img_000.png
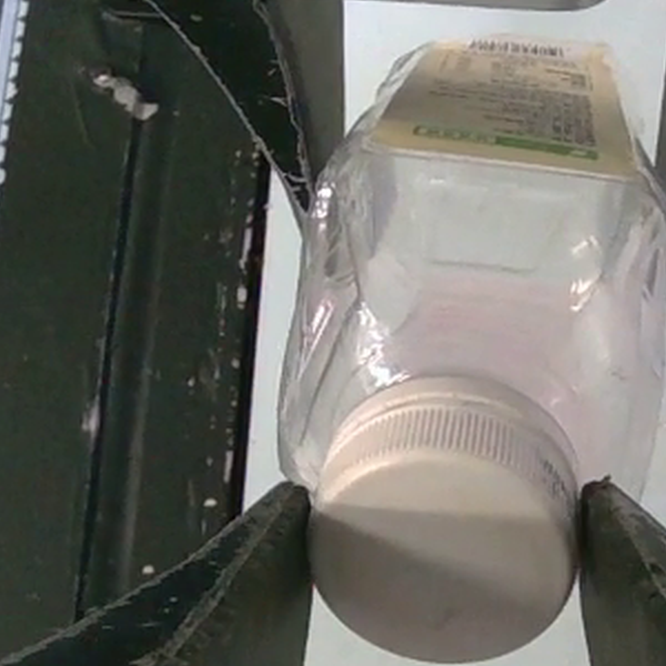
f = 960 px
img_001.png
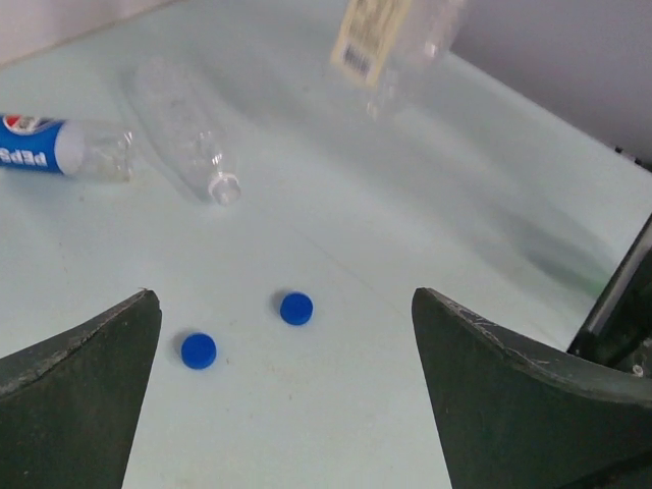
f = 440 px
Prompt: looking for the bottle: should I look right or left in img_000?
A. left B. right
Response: B

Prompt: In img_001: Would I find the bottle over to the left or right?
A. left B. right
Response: A

